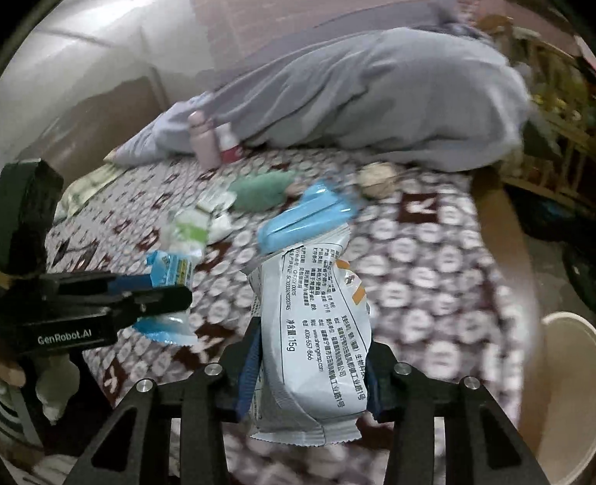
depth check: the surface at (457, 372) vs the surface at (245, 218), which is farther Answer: The surface at (245, 218)
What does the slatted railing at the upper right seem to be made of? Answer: Wood
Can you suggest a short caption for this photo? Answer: Robot grippers tidying a cluttered bed
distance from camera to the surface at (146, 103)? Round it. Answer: 57 in
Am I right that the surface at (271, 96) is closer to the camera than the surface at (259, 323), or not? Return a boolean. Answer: False
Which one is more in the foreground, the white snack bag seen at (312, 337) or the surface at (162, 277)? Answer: The white snack bag seen at (312, 337)
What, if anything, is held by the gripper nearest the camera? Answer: It is holding a sealed packet with small printed text on it.
